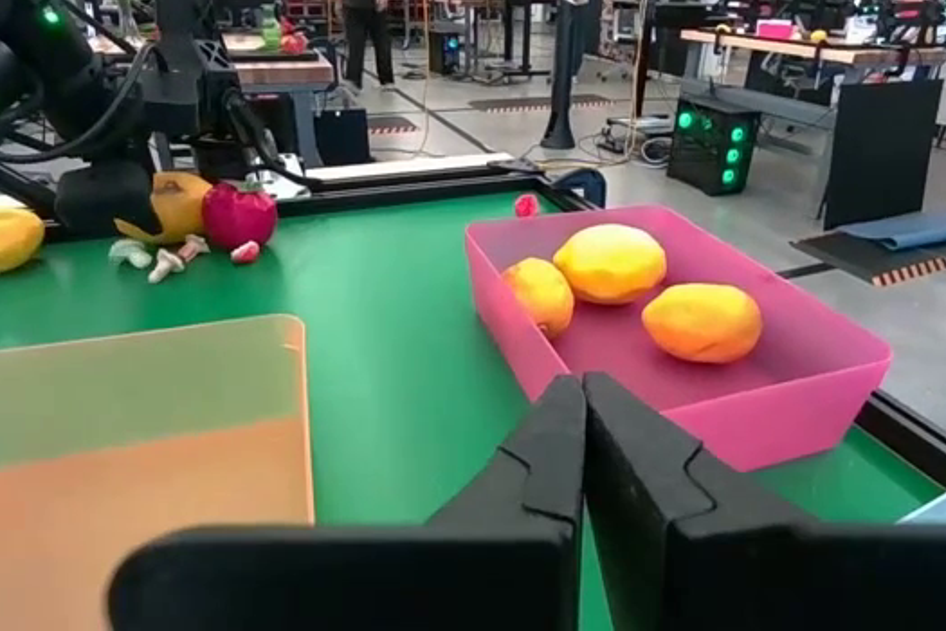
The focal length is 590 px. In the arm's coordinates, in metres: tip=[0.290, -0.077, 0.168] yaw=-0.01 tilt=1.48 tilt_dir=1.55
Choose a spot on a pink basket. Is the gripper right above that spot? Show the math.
Pink basket: at (804, 388)
Where the gripper would land: below the picture
Gap right in the picture ≈ 0.139 m
Gap up in the picture ≈ 0.155 m
Picture right, in the arm's axes = (cos(yaw), sin(yaw)) = (cos(-0.01), sin(-0.01)) = (1.000, -0.010)
Picture up, in the arm's axes = (-sin(yaw), cos(yaw)) = (0.010, 1.000)
Move = gap right * picture right + gap up * picture up = 0.139 * (1.000, -0.010) + 0.155 * (0.010, 1.000) = (0.141, 0.154) m
Goal = tip + move = (0.290, -0.077) + (0.141, 0.154) = (0.431, 0.077) m
Length of the move = sqrt(0.141^2 + 0.154^2) = 0.209 m
Lined up (within 0.02 m)? 0.209 >= 0.02, so no
